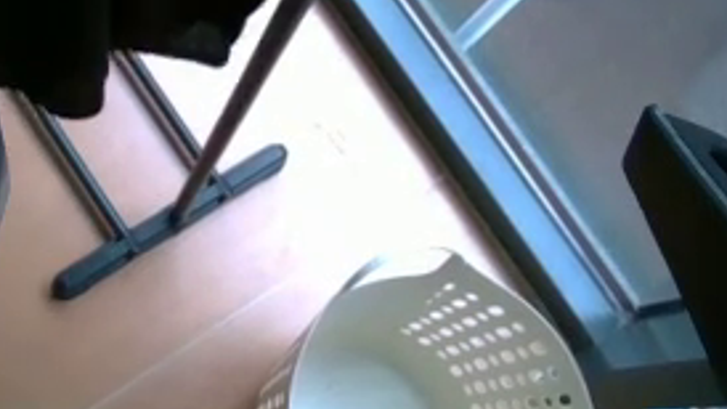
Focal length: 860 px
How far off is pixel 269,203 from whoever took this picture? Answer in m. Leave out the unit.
1.30
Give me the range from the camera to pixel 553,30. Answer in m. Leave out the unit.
1.28
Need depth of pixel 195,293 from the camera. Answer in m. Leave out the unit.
1.22
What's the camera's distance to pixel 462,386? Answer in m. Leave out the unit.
1.24
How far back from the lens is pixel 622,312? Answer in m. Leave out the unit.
1.40
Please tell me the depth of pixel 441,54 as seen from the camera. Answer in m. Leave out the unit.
1.42
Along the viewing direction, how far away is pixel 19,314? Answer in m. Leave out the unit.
1.12
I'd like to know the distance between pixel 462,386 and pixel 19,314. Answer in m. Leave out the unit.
0.62
